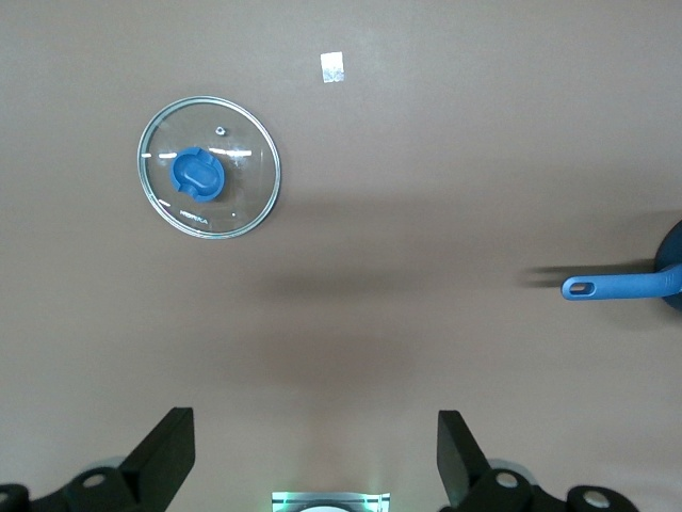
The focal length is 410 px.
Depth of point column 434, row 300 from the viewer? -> 56.6 cm
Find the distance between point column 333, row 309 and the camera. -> 56.9 cm
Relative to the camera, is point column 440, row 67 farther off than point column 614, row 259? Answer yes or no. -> no
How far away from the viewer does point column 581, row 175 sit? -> 51.2 cm
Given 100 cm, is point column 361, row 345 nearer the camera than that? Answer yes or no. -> yes
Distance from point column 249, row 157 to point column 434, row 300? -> 30.5 cm
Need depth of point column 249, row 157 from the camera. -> 49.8 cm
